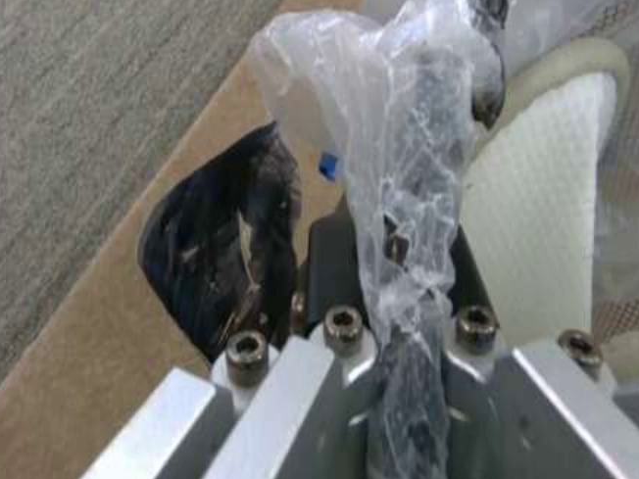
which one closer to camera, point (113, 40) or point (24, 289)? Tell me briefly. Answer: Closer: point (24, 289)
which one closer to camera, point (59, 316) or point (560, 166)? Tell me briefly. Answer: Closer: point (560, 166)
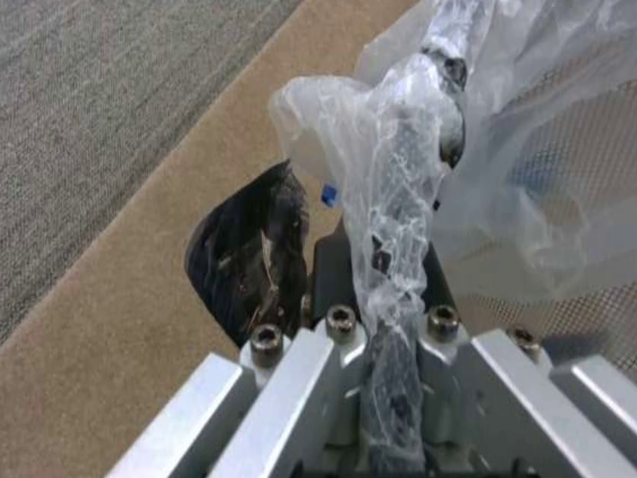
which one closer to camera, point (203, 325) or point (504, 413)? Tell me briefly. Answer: Closer: point (504, 413)
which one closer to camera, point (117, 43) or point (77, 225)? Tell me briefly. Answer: Closer: point (77, 225)
